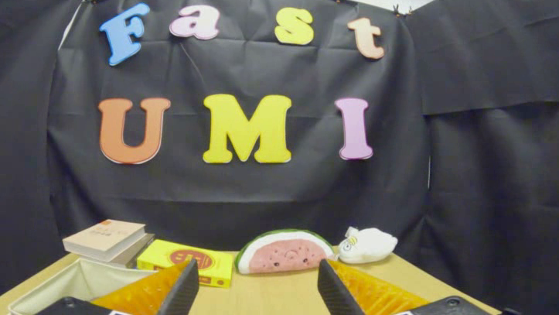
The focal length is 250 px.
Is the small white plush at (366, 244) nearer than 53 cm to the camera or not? no
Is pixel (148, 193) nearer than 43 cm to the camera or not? no
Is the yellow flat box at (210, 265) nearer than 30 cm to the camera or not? no
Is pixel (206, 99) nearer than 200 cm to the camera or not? yes
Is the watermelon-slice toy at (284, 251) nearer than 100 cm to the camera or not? yes
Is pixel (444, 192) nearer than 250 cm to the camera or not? yes
